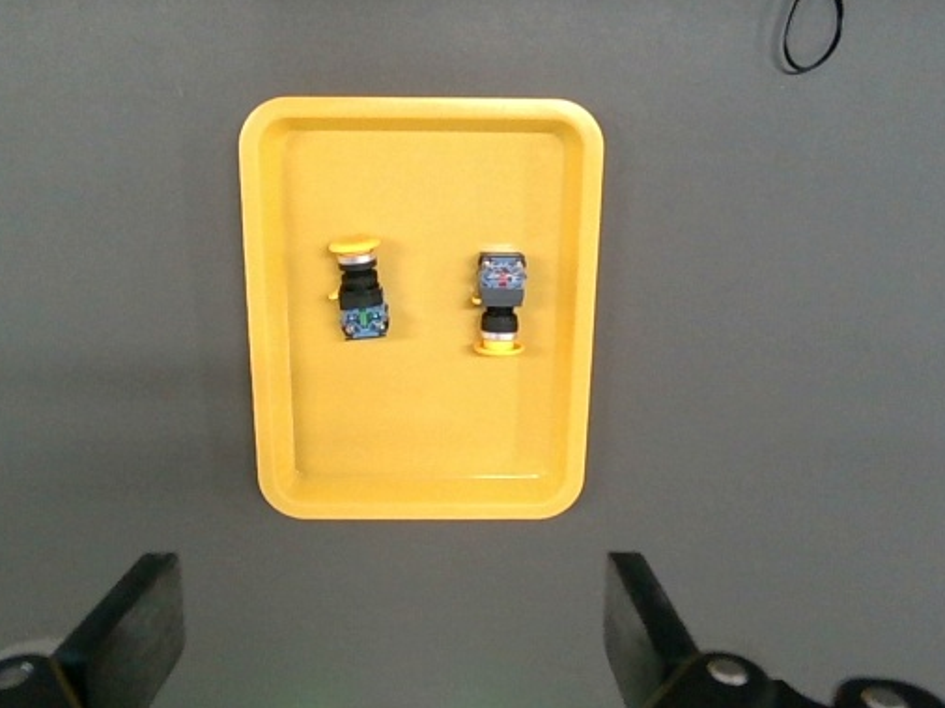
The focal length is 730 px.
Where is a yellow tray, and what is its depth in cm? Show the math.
Pixel: (398, 424)
Edges: (421, 99), (421, 518)
Span in the image = 518 - 99 = 419 px
Physical span ≈ 33.0 cm
Distance = focal length × physical span / span in the image = 730 × 33.0 / 419 = 57.5 cm
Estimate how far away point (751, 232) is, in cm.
56.4
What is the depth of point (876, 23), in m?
0.53
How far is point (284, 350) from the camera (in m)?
0.58
